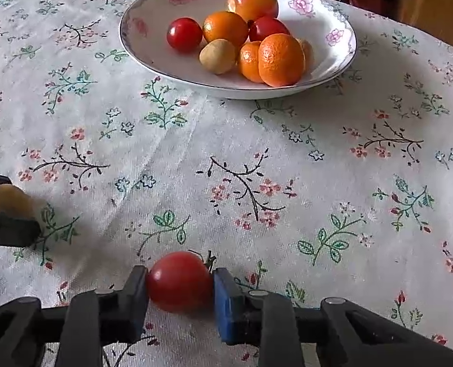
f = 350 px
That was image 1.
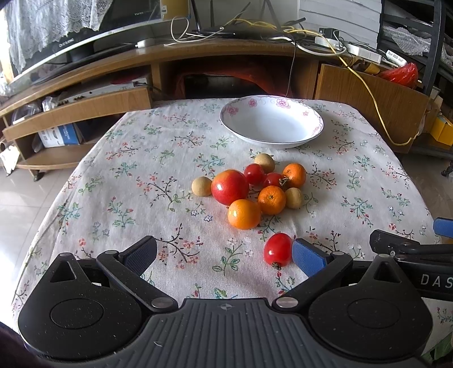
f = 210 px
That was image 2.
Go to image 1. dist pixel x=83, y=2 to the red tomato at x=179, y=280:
32.9 cm
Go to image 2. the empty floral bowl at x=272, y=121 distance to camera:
37.8 cm
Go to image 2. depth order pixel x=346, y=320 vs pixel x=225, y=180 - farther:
pixel x=225, y=180
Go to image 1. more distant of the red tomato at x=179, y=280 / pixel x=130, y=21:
pixel x=130, y=21
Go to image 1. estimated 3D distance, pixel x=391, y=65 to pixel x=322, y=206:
17.3 cm
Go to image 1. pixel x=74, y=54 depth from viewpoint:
26.5 cm
